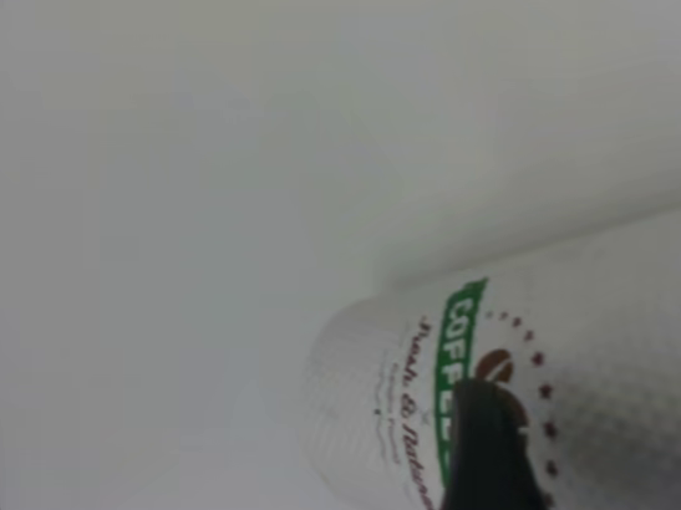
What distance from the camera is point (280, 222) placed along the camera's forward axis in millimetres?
282

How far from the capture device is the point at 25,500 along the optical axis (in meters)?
0.45

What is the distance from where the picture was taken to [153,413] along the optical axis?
351 mm

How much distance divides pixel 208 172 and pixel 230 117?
26mm

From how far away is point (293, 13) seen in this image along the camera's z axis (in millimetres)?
268

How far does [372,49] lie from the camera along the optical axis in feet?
0.81

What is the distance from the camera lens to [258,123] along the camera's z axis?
28.5cm

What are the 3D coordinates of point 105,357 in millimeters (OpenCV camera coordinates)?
(-114, 50, 373)

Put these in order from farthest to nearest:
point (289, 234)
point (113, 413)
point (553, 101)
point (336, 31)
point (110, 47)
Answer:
point (113, 413) > point (110, 47) > point (289, 234) > point (336, 31) > point (553, 101)

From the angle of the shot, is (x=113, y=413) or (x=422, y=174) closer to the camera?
(x=422, y=174)

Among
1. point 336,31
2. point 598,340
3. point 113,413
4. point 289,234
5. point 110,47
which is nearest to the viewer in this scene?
point 598,340

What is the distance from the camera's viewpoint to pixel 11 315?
435 millimetres

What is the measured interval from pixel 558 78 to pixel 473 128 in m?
0.03

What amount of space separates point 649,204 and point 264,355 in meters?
0.16

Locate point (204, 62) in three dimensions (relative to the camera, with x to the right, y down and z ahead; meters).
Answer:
(-0.053, -0.076, 0.301)

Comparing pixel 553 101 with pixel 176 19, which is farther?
pixel 176 19

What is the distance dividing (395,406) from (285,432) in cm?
13.1

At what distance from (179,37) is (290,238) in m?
0.10

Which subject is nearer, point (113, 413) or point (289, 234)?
point (289, 234)

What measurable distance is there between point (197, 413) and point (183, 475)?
0.107ft

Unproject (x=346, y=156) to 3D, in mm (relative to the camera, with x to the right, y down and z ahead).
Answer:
(2, -34, 258)

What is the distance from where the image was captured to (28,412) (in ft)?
1.43

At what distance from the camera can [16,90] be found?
0.40m
